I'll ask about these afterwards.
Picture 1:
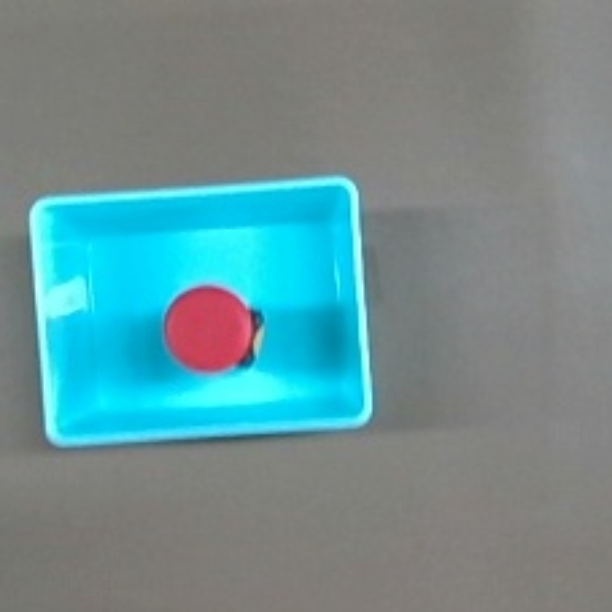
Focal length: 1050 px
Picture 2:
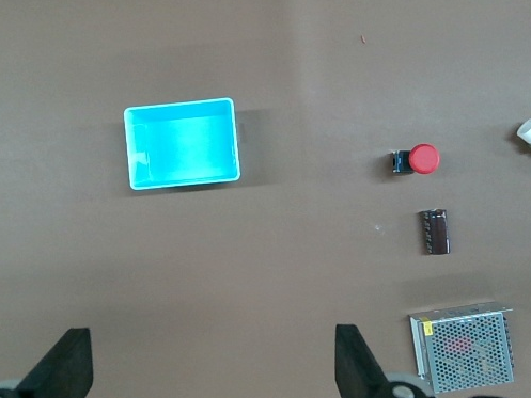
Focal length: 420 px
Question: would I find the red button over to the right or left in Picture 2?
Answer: Right

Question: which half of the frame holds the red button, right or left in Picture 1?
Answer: Left

